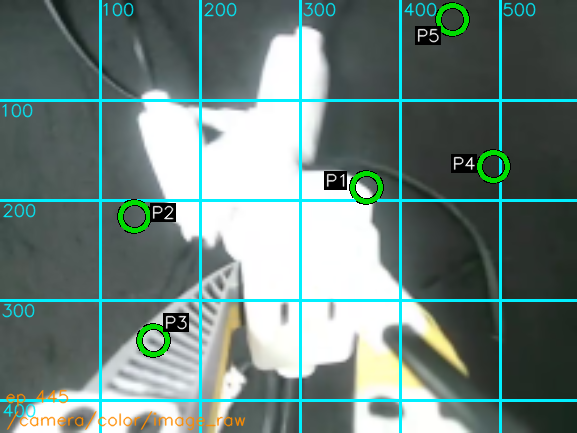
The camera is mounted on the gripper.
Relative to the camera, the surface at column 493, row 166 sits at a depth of 179 millimetres.
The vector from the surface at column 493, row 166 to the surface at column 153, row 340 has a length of 157 millimetres.
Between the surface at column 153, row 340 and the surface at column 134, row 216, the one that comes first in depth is the surface at column 153, row 340.
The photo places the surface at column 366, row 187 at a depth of 186 millimetres.
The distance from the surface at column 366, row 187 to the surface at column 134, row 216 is 112 millimetres.
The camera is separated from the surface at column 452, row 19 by 185 millimetres.
